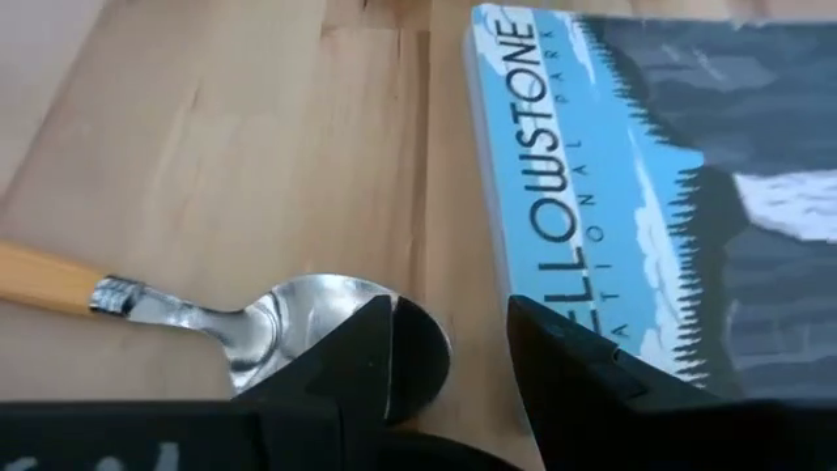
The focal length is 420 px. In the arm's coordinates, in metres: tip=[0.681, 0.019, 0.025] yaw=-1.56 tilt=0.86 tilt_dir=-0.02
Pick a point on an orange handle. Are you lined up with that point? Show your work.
Orange handle: at (45, 281)
Spot straight below the gripper: (449, 327)
Offset right in the image ≈ -0.117 m
Offset up in the image ≈ 0.010 m
Image right, in the arm's axes = (cos(yaw), sin(yaw)) = (cos(-1.56), sin(-1.56)) = (0.011, -1.000)
Image up, in the arm's axes = (-sin(yaw), cos(yaw)) = (1.000, 0.011)
Move = offset right · image right + offset up · image up = -0.117 · (0.011, -1.000) + 0.010 · (1.000, 0.011) = (0.009, 0.117) m
Target = tip + move = (0.681, 0.019) + (0.009, 0.117) = (0.690, 0.136) m
Length of the move = √(0.009² + 0.117²) = 0.117 m
Lined up (within 0.02 m)? 0.117 ≥ 0.02, so no
